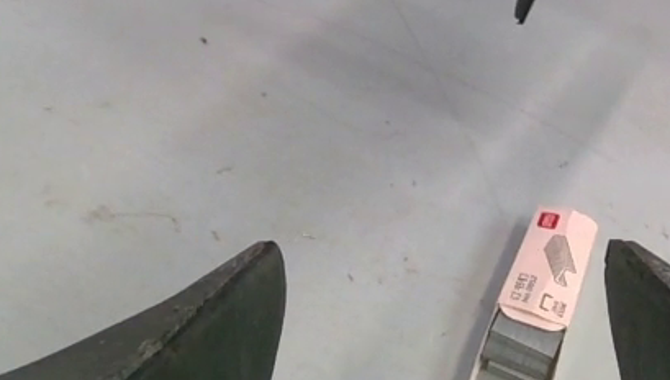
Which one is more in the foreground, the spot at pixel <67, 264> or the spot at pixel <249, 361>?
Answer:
It's the spot at pixel <249, 361>.
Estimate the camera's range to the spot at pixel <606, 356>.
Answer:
That's 27.3 centimeters.
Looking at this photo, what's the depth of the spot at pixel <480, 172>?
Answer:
Close to 33.7 centimeters.
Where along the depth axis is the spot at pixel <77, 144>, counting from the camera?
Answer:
35.5 centimeters, roughly.
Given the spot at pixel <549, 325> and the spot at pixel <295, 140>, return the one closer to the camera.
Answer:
The spot at pixel <549, 325>, I think.
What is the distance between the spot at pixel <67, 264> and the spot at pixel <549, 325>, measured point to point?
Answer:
It comes to 19.8 centimeters.
